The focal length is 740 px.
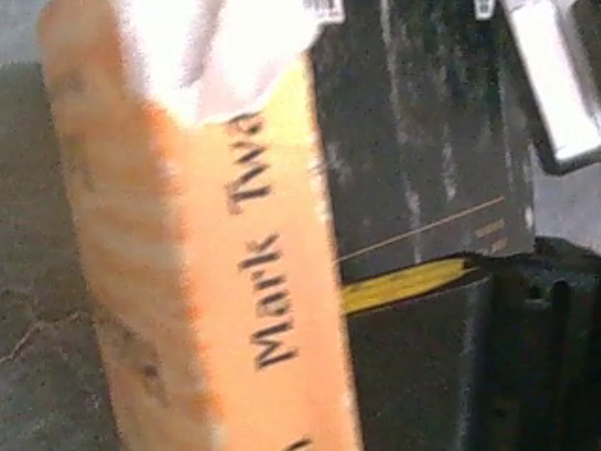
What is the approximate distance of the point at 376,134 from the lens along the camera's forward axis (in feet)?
0.714

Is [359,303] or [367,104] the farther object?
[367,104]

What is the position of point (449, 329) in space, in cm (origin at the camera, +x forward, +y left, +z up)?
(13.9, -2.9, -2.0)

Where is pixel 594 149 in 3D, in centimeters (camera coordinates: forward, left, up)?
(13.9, -5.7, 1.5)

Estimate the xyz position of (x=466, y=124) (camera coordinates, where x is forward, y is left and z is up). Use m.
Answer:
(0.249, -0.057, 0.034)

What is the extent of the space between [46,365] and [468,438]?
92mm

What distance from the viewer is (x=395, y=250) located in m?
0.224

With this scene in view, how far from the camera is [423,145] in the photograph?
0.765ft

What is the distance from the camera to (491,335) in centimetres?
14.3

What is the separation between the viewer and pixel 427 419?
0.465 ft

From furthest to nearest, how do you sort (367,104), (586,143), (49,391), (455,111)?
(455,111), (367,104), (49,391), (586,143)

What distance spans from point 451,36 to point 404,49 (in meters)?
0.026

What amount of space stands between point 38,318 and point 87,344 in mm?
13

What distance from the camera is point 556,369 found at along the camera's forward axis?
0.461ft

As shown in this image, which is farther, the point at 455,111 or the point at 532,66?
the point at 455,111

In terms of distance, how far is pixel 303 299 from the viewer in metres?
0.087

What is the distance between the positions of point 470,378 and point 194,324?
0.077 m

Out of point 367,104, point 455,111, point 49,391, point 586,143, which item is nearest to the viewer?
point 586,143

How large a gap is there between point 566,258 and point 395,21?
97mm

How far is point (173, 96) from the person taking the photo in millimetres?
77

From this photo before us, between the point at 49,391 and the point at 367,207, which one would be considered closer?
the point at 49,391

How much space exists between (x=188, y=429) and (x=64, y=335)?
91 mm

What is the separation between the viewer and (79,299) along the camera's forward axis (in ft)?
0.562
